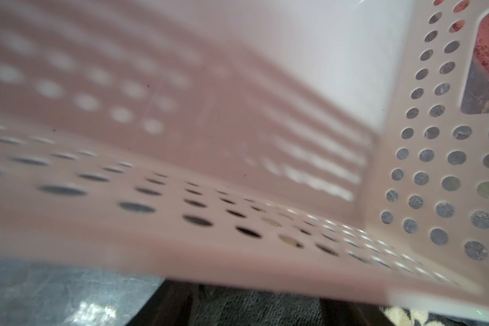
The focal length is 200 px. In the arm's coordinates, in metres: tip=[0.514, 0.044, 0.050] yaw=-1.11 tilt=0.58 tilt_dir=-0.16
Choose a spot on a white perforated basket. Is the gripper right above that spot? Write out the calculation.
White perforated basket: pixel (436, 156)
Where the gripper would land: (242, 234)
Offset right in the picture ≈ 0.116 m
Offset up in the picture ≈ 0.044 m
Picture right, in the arm's axes = (cos(yaw), sin(yaw)) = (cos(-1.11), sin(-1.11)) = (0.445, -0.896)
Picture up, in the arm's axes = (-sin(yaw), cos(yaw)) = (0.896, 0.445)
Move = offset right * picture right + offset up * picture up = 0.116 * (0.445, -0.896) + 0.044 * (0.896, 0.445) = (0.091, -0.084) m
New position = tip + move = (0.514, 0.044) + (0.091, -0.084) = (0.605, -0.040) m
Length of the move = sqrt(0.091^2 + (-0.084)^2) = 0.124 m
Lined up (within 0.02 m)? 0.124 >= 0.02, so no
